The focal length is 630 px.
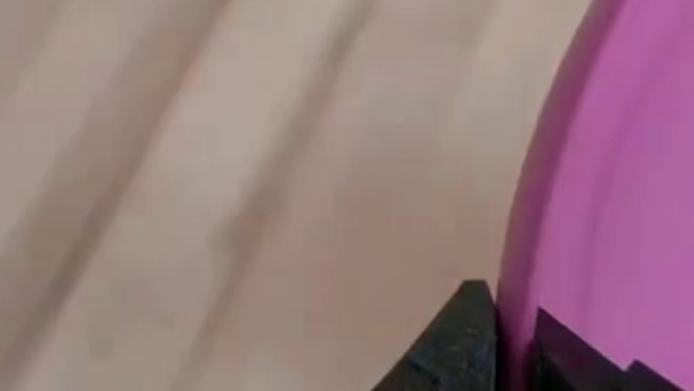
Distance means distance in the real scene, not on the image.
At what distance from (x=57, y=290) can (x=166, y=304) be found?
3.4 centimetres

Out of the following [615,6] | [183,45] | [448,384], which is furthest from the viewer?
[183,45]

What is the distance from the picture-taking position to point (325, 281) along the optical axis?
0.243 m

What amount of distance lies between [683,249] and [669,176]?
0.051 ft

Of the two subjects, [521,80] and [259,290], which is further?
[521,80]

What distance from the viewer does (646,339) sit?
116mm

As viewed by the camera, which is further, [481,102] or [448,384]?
[481,102]

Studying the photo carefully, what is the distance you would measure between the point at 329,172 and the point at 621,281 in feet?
0.486

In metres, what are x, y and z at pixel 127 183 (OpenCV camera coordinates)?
(-0.074, -0.004, 0.228)

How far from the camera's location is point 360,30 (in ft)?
0.839

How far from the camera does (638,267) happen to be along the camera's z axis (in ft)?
0.373

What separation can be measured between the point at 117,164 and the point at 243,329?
72 mm

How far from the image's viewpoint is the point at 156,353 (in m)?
0.225

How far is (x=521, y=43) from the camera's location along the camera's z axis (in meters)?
0.276

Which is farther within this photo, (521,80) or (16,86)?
(521,80)

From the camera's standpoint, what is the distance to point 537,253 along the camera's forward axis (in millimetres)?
88

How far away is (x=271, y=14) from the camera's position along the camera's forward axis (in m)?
0.246

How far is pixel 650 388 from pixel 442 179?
0.197 metres

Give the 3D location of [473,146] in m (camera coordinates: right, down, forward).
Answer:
(0.054, -0.021, 0.265)

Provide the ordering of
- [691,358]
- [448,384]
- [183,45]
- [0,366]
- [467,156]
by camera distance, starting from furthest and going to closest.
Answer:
[467,156]
[183,45]
[0,366]
[691,358]
[448,384]

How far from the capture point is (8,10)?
8.79 inches

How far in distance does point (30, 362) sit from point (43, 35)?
4.22 inches

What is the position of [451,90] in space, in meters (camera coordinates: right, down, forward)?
(0.045, -0.044, 0.264)
